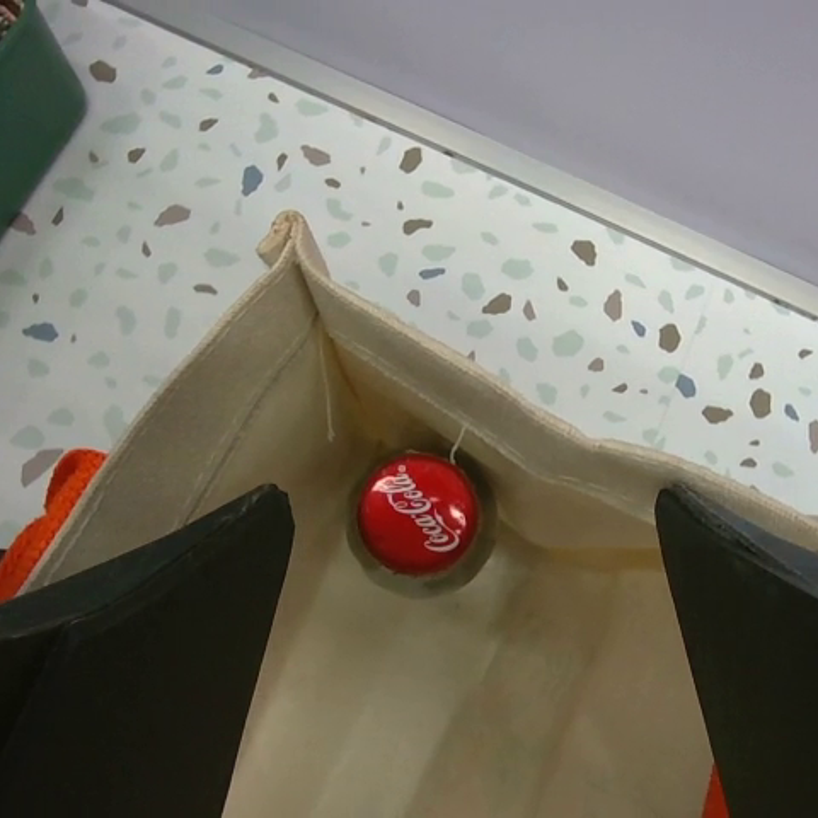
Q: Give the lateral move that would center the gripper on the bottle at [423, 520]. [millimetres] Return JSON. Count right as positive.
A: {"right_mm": -10}
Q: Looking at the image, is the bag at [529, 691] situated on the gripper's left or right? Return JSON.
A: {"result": "right"}
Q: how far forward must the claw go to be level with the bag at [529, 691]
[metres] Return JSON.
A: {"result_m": 0.017}
